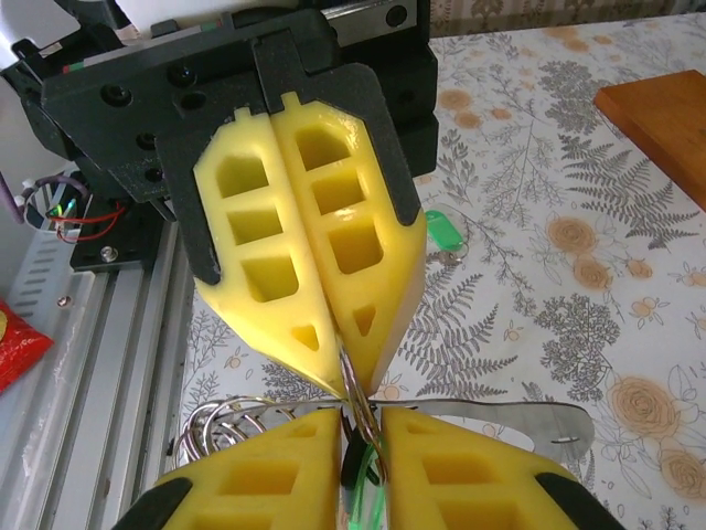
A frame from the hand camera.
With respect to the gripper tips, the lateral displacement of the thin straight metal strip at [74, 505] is 173 millimeters to the left.
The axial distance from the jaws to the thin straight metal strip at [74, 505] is 106 millimeters.
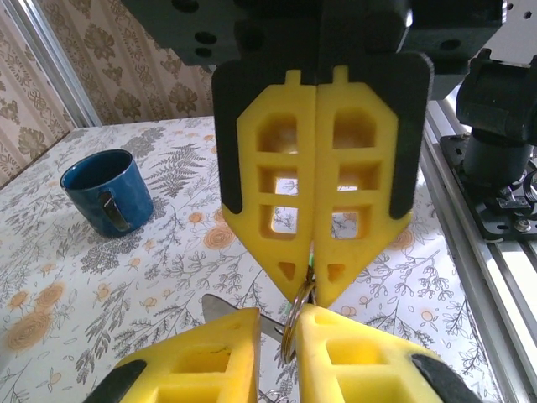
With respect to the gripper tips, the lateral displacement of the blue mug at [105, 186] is 193 millimeters to the left.
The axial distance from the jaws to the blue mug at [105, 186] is 272 millimeters.
